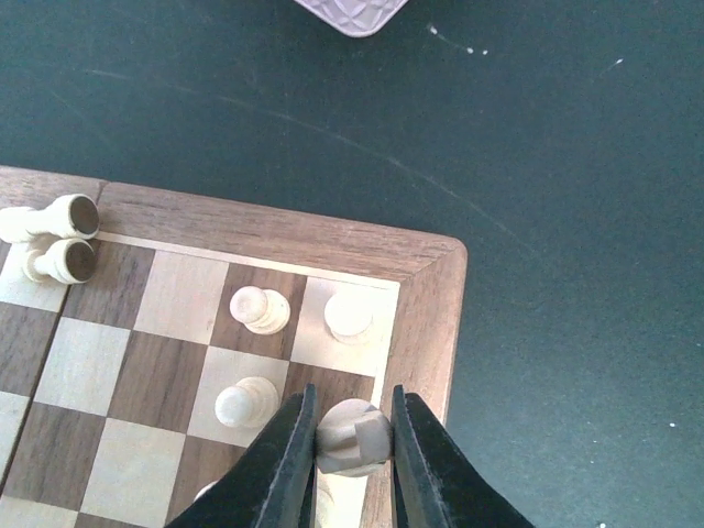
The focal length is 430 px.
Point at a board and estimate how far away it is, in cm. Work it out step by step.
Pixel: (123, 439)
Opposite edges: (35, 354), (452, 362)
Apparent size = sqrt((452 - 35)^2 + (362 - 354)^2) = 417 px
True size ≈ 14.9 cm
Distance from the camera = focal length * true size / apparent size = 430 * 14.9 / 417 = 15.4 cm
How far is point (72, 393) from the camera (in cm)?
15.1
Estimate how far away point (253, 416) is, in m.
0.126
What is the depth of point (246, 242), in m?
0.160
